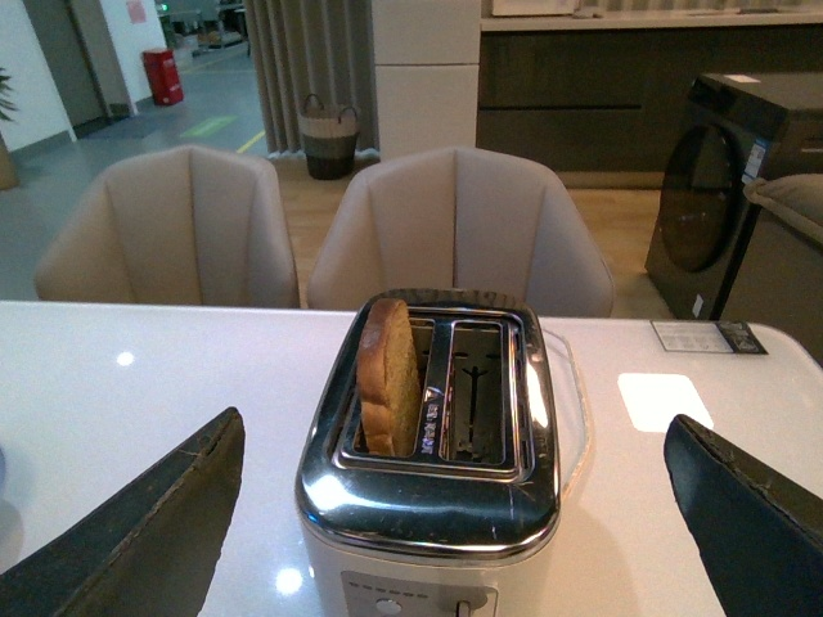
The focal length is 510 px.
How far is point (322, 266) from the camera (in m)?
0.847
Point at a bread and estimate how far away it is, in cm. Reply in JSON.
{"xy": [387, 359], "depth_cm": 33.2}
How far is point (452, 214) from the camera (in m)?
0.929
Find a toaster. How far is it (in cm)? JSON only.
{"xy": [439, 532], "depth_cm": 26.8}
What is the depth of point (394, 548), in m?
0.268
